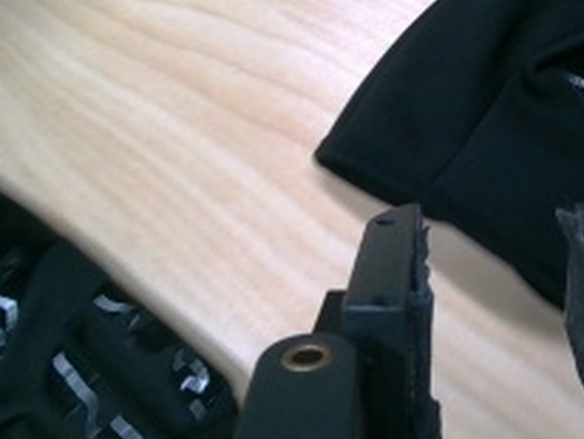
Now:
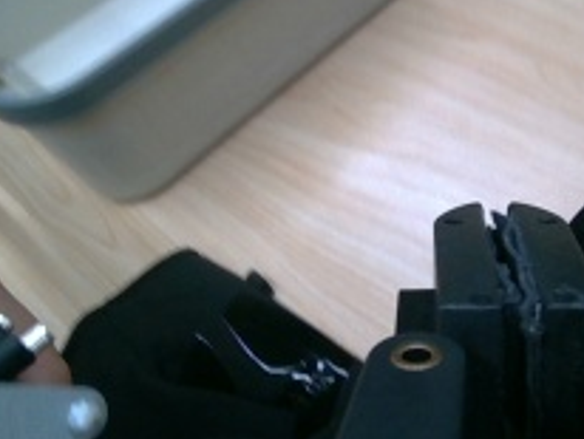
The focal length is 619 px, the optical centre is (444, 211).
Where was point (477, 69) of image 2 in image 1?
out of view
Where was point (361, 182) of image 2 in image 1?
[150, 8]
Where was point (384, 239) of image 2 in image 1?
[161, 87]
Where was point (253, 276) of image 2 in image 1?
out of view
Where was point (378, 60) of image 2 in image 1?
out of view
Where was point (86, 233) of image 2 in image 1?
out of view
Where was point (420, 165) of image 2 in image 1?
out of view
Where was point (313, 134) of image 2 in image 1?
out of view
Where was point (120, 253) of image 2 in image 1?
out of view
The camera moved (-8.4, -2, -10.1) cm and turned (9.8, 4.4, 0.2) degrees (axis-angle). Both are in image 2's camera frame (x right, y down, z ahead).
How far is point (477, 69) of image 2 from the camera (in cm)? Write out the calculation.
Match in image 1: out of view, so can't triangulate
Estimated depth ~ 37.0 cm
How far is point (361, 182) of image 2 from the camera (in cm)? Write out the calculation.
Match in image 1: (150, 8)
Lens distortion: small
With the camera's turn undone = (150, 8) rotated by (-9.8, -4.4, -0.2) degrees = (102, 116)
Shift in x = 102 - 361 = -259 px
Pixels from centre = 102 - 444 = -342 px
Depth = (focal length * move right - pixels from centre * move ahead) / shift = (619 * (-8.4) - (-342) * (-10.1)) / (-259) = (-5199.6 - 3454.2) / (-259) = -8653.8 / (-259) = 33.4 cm
